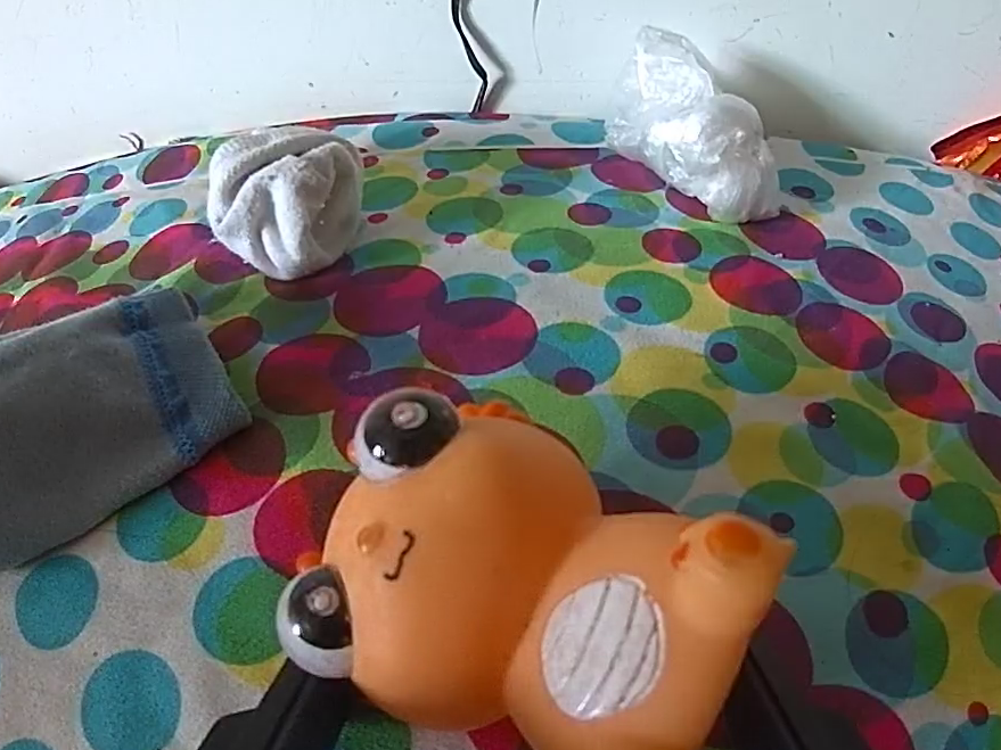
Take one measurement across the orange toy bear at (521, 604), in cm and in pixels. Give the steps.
Real size ≈ 4.2 cm
Edge pixels: (464, 728), (585, 469)
Size in the image = √((585 − 464)² + (728 − 469)²) = 286 px
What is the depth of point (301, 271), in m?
0.19
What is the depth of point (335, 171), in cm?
18.8
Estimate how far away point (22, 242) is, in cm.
22.7
